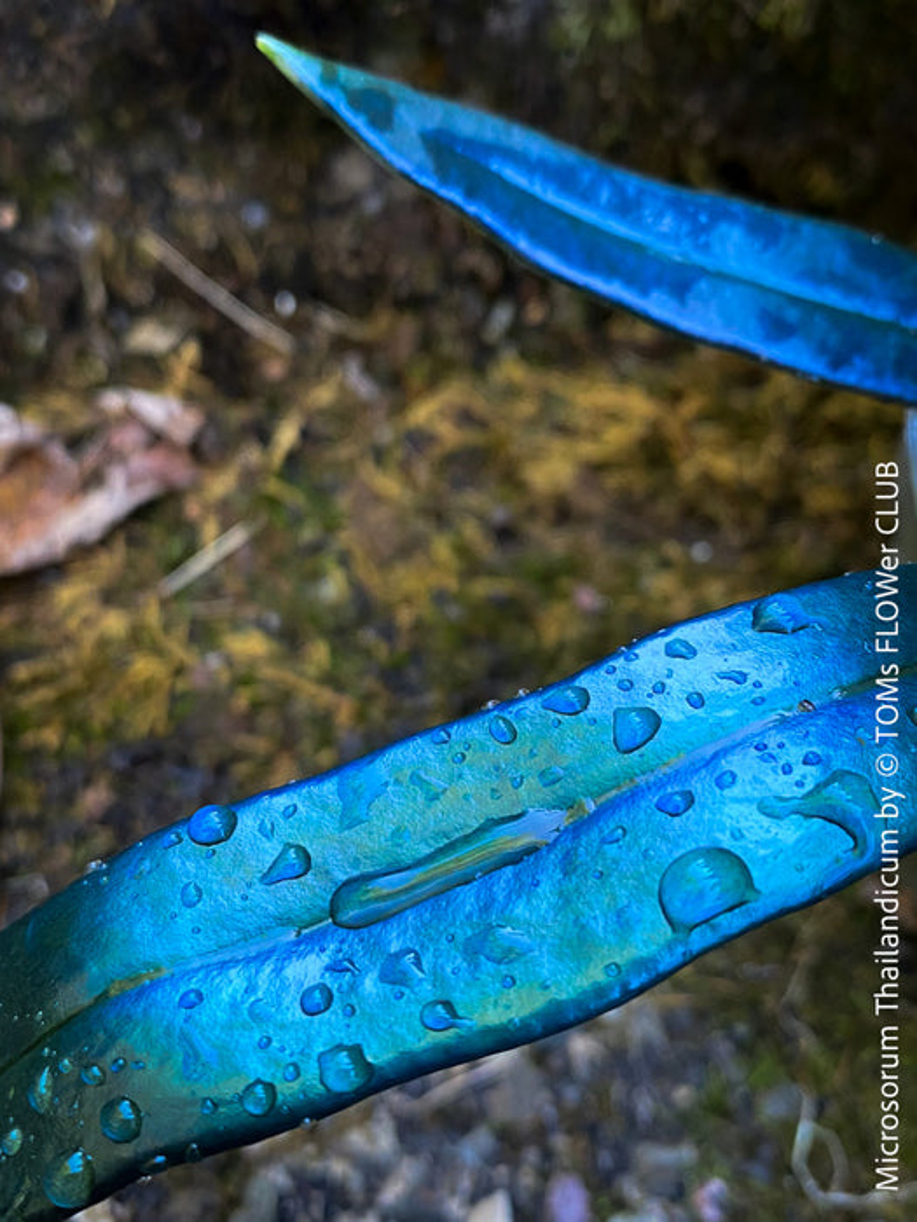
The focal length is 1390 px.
Query: Please give distance of the thin stick at [215, 294] from the water droplet at [704, 887].
A) 33 centimetres
B) 49 centimetres
C) 22 centimetres
D) 15 centimetres
Result: D
Query: Give an estimate of the overall length of the thin stick at [215, 294].
A) 3 centimetres
B) 2 centimetres
Result: A
Query: Estimate how far from the lens the thin stick at [215, 294] is.
A) 93 centimetres
B) 37 centimetres
C) 23 centimetres
D) 59 centimetres
Result: C
